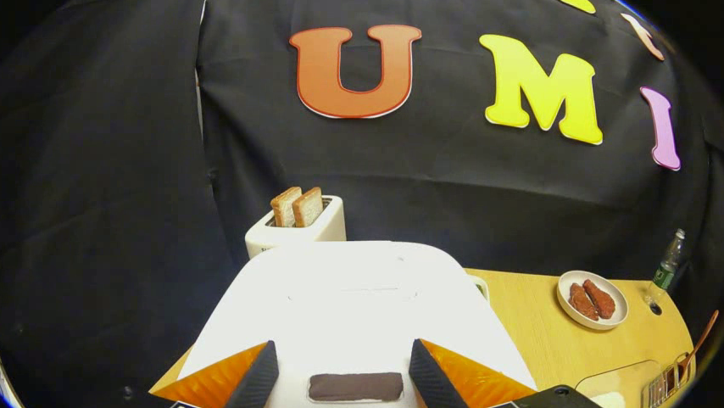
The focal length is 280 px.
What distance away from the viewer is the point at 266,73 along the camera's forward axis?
577 millimetres

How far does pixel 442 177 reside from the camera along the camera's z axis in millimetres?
616

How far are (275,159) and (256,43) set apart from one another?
0.375m

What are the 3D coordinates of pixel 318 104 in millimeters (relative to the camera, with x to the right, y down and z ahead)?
(-100, -270, 598)

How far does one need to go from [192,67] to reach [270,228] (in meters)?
0.566

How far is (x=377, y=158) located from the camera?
62.4cm

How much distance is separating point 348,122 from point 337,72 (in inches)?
5.79

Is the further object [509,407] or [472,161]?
[472,161]

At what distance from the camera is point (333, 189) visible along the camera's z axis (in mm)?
654

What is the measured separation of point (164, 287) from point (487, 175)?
33.87 inches

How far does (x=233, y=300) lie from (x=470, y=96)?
63.5 centimetres

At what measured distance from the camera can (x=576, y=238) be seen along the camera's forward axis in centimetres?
56.7

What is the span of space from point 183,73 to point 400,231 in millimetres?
743

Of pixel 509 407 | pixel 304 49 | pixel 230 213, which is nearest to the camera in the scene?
pixel 509 407

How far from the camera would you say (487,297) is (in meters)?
0.443

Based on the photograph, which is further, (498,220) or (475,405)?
(498,220)

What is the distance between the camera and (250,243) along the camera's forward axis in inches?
14.31

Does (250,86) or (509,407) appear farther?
(250,86)

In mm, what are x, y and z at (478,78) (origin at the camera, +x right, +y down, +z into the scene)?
(273, -347, 535)

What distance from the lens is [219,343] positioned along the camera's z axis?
0.149 meters

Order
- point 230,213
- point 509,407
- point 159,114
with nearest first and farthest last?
point 509,407
point 159,114
point 230,213

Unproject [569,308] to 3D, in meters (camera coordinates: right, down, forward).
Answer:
(0.401, 0.205, 0.365)

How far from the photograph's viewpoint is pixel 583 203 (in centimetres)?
53.6
